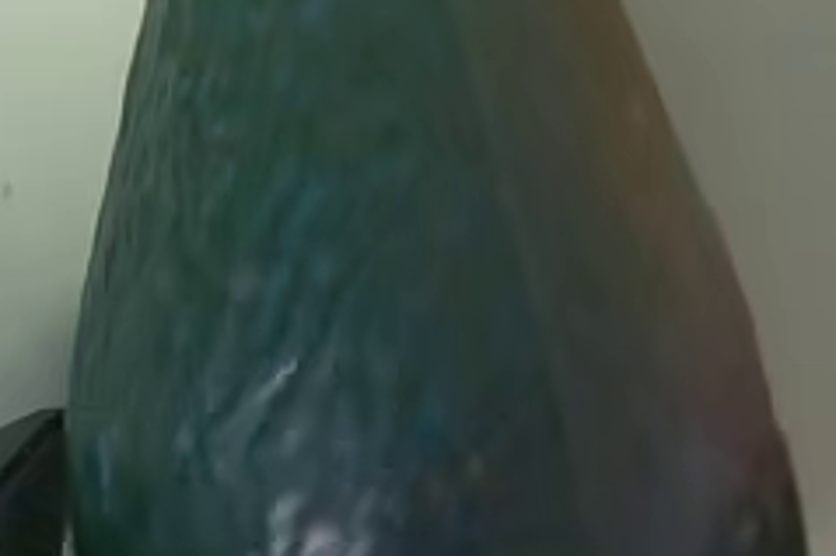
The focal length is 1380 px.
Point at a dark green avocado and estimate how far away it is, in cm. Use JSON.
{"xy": [438, 512], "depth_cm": 8.7}
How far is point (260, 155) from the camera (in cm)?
9.2
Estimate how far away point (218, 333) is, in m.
0.093
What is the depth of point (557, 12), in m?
0.096
